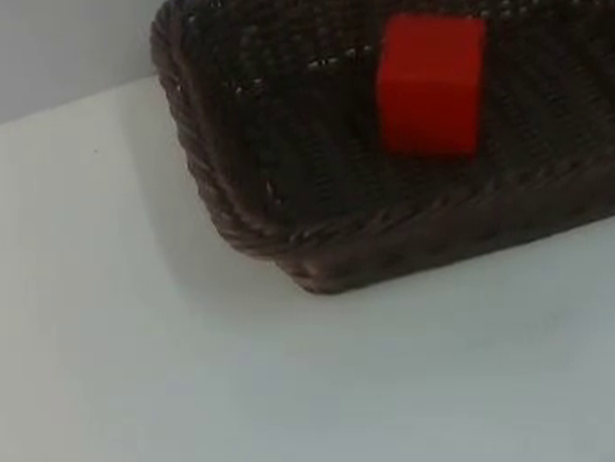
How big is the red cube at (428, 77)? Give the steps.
True size ≈ 6.9 cm
Endpoints: (424, 156), (432, 15)
Size in the image = √((432 − 424)² + (156 − 15)²) = 141 px
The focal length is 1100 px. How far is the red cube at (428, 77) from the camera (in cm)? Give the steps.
Depth = focal length × true size ÷ size in the image = 1100 × 6.9 ÷ 141 = 53.8 cm
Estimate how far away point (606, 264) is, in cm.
56.2
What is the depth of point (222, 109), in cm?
57.9
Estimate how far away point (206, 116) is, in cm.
52.5
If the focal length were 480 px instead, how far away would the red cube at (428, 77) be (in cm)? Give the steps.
Depth = focal length × true size ÷ size in the image = 480 × 6.9 ÷ 141 = 23.5 cm
